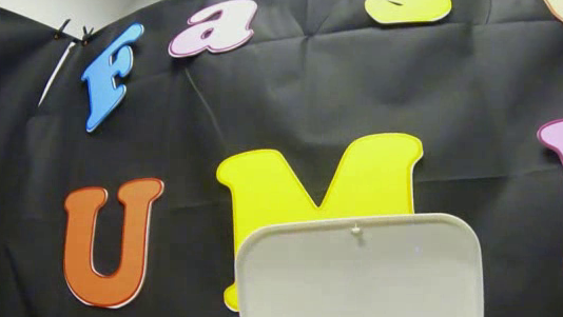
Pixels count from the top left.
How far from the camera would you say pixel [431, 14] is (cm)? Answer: 56.1 cm
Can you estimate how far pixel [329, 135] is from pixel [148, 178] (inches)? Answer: 13.2 in
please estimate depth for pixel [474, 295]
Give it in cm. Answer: 17.9 cm
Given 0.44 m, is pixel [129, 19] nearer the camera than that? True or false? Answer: false
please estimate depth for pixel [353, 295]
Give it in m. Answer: 0.202 m
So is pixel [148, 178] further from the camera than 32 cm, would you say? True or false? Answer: true
